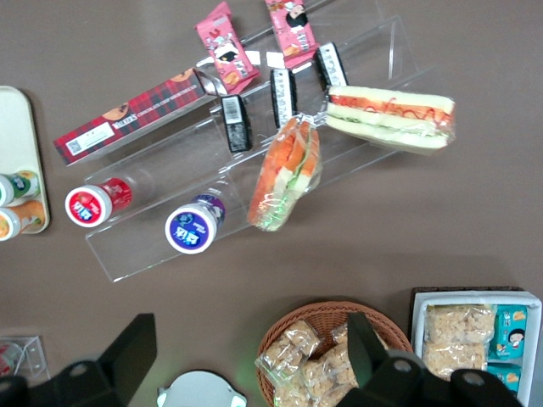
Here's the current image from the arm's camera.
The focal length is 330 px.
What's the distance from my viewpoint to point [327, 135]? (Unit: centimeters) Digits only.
56
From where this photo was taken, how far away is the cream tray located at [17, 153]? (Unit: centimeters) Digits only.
59
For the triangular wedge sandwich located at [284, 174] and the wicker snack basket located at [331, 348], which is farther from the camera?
wicker snack basket
